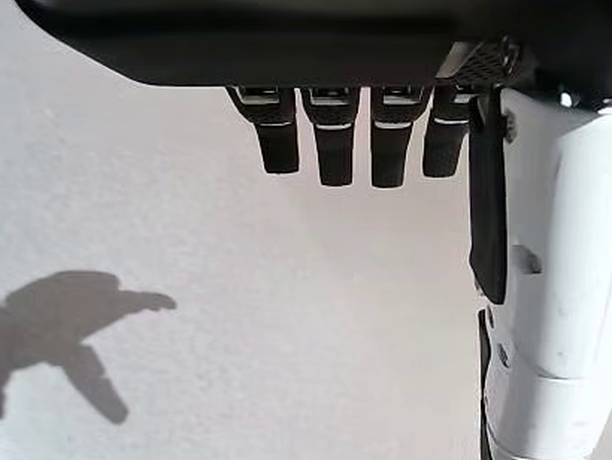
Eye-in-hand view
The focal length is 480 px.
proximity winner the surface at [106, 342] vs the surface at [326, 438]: surface at [106, 342]
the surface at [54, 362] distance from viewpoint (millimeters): 560
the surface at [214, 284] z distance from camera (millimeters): 700
